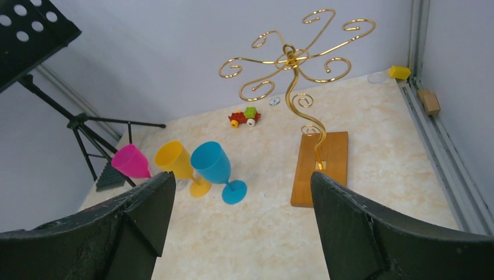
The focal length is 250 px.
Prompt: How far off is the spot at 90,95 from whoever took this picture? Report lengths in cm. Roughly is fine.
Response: 102

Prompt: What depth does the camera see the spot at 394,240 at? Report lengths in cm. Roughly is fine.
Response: 7

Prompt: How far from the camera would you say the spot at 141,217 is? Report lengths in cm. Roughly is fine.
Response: 10

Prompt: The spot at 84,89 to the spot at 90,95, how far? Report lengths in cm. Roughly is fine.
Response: 3

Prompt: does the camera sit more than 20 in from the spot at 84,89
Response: Yes.

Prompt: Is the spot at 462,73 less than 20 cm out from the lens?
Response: No.

